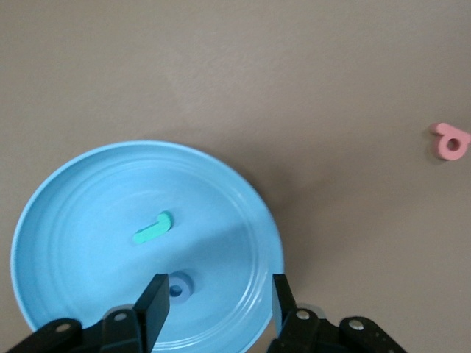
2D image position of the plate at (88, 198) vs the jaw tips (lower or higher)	higher
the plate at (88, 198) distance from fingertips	5in
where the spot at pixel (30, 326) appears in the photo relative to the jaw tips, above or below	below
